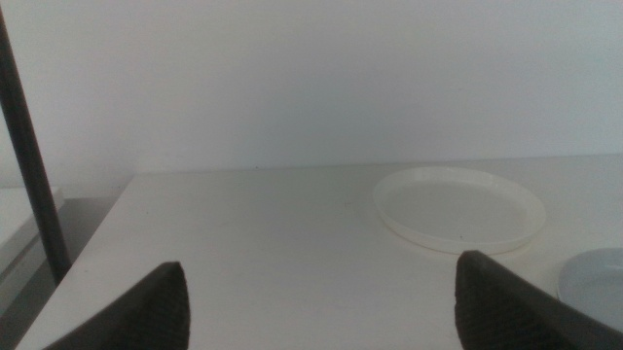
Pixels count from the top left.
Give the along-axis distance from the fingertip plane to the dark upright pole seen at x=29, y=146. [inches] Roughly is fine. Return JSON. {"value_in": 11}
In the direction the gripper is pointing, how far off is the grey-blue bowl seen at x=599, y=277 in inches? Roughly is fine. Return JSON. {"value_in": 10}
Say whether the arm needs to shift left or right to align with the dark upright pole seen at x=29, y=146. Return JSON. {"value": "left"}
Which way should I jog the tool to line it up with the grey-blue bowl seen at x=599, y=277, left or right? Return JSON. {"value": "right"}
